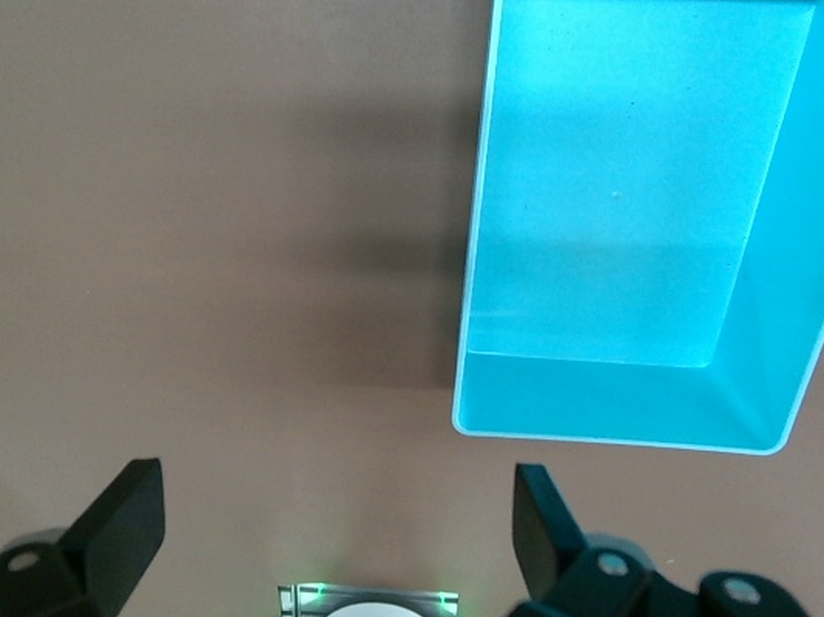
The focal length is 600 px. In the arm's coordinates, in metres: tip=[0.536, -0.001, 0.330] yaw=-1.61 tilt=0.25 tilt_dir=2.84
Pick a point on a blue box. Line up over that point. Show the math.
Blue box: pixel (673, 204)
Going straight down, the gripper lands at: (392, 188)
Gap right in the image ≈ 0.222 m
Gap up in the image ≈ -0.010 m
Image right, in the arm's axes = (cos(yaw), sin(yaw)) = (cos(-1.61), sin(-1.61)) = (-0.039, -0.999)
Image up, in the arm's axes = (-sin(yaw), cos(yaw)) = (0.999, -0.039)
Move = gap right × image right + gap up × image up = 0.222 × (-0.039, -0.999) + (-0.010) × (0.999, -0.039) = (-0.019, -0.221) m
New position = tip + move = (0.536, -0.001) + (-0.019, -0.221) = (0.517, -0.222) m
Distance to move = √((-0.019)² + (-0.221)²) = 0.222 m
Lined up before moving (within 0.02 m)? 0.222 ≥ 0.02, so no
